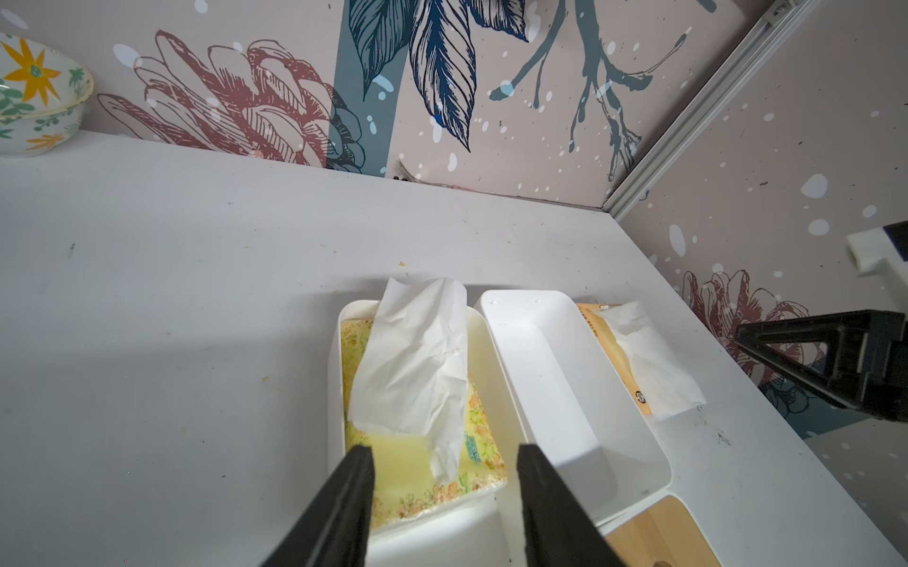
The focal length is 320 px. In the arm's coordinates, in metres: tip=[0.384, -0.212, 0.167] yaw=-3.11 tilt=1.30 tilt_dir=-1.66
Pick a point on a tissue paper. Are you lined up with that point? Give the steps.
Tissue paper: at (408, 392)
Going straight down, the gripper lands at: (349, 546)
Offset right in the image ≈ 0.009 m
Offset up in the image ≈ 0.064 m
Image right, in the arm's axes = (cos(yaw), sin(yaw)) = (cos(-3.11), sin(-3.11)) = (-1.000, -0.032)
Image up, in the arm's axes = (-sin(yaw), cos(yaw)) = (0.032, -1.000)
Move = offset right × image right + offset up × image up = 0.009 × (-1.000, -0.032) + 0.064 × (0.032, -1.000) = (-0.007, -0.064) m
Goal = tip + move = (0.384, -0.212) + (-0.007, -0.064) = (0.377, -0.276) m
Distance to move = √((-0.007)² + (-0.064)²) = 0.064 m
Lined up (within 0.02 m)? 0.064 ≥ 0.02, so no
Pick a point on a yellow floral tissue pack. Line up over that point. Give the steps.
Yellow floral tissue pack: at (408, 494)
Going straight down, the gripper lands at: (349, 546)
Offset right in the image ≈ 0.020 m
Offset up in the image ≈ 0.016 m
Image right, in the arm's axes = (cos(yaw), sin(yaw)) = (cos(-3.11), sin(-3.11)) = (-1.000, -0.032)
Image up, in the arm's axes = (-sin(yaw), cos(yaw)) = (0.032, -1.000)
Move = offset right × image right + offset up × image up = 0.020 × (-1.000, -0.032) + 0.016 × (0.032, -1.000) = (-0.019, -0.017) m
Goal = tip + move = (0.384, -0.212) + (-0.019, -0.017) = (0.365, -0.229) m
Distance to move = √((-0.019)² + (-0.017)²) = 0.025 m
Lined up already (within 0.02 m)? 0.025 ≥ 0.02, so no
